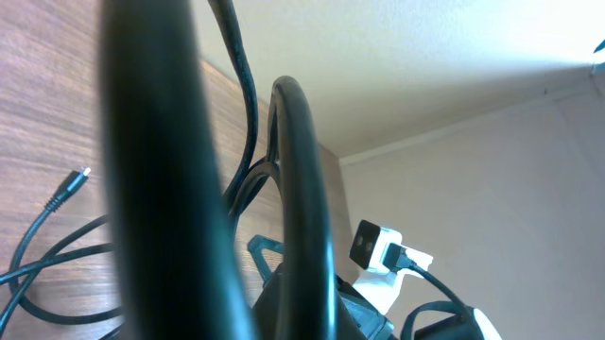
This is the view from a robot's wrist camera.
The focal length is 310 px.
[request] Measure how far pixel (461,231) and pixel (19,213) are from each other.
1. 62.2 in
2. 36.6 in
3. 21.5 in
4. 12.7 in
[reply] 2.
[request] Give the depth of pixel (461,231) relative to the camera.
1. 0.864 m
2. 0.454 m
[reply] 1.
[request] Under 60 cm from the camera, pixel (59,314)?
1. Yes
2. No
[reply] 1.
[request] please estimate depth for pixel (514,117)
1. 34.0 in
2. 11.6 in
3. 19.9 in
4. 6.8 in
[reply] 1.
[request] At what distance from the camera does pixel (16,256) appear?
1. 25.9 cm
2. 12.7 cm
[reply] 1.
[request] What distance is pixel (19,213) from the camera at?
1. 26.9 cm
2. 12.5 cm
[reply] 1.
